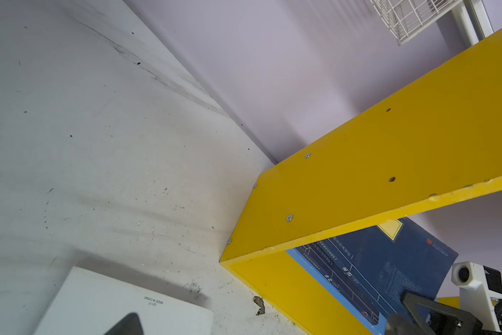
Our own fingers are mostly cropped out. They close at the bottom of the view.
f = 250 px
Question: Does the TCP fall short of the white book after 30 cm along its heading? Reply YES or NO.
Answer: NO

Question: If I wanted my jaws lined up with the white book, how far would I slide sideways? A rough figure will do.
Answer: left: 18 cm

